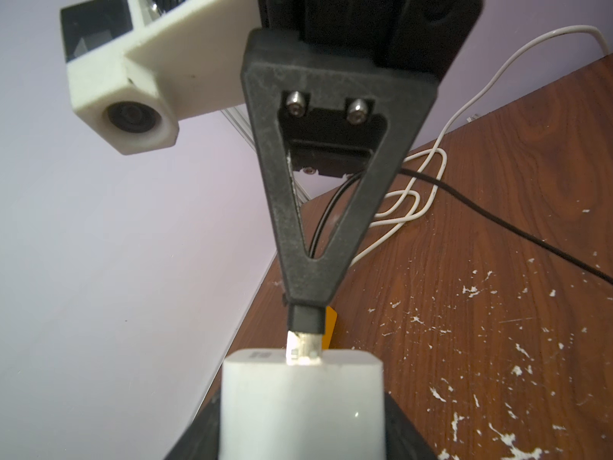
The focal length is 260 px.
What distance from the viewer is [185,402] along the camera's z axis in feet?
1.599

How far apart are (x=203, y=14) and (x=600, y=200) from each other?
15.11 inches

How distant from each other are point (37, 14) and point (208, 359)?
2.192 feet

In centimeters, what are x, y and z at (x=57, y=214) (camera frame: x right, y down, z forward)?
(-41.4, -2.3, 41.9)

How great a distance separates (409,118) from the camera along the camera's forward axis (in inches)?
3.38

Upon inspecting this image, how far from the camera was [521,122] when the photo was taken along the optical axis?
0.419 m

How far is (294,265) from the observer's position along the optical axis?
8.5 centimetres

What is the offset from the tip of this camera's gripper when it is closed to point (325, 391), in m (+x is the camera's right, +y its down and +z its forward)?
(0.008, -0.017, -0.024)

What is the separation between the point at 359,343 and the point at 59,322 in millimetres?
469

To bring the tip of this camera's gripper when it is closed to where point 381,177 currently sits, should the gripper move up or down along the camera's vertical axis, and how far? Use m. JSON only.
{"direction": "up", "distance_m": 0.073}

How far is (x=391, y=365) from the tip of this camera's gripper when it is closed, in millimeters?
247

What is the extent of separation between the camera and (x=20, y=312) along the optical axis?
36.2cm

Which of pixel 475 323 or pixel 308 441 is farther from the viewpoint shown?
pixel 475 323

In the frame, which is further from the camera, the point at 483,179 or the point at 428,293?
the point at 483,179

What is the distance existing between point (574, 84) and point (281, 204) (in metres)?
0.540

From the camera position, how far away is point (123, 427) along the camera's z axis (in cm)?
41.3

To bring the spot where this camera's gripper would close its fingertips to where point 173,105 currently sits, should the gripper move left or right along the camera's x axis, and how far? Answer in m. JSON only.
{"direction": "left", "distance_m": 0.056}

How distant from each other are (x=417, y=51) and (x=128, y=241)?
557 mm

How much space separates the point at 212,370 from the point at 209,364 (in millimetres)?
16

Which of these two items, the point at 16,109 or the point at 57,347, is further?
the point at 16,109

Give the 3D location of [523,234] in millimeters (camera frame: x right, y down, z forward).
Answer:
(244, 5, 298)

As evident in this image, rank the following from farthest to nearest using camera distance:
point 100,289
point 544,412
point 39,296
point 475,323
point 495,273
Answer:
point 100,289, point 39,296, point 495,273, point 475,323, point 544,412

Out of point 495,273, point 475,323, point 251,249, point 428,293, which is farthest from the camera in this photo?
point 251,249

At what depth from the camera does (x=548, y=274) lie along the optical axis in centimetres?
25.8

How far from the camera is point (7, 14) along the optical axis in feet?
1.421

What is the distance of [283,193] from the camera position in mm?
87

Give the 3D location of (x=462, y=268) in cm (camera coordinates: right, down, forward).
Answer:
(19.1, 4.6, 31.9)
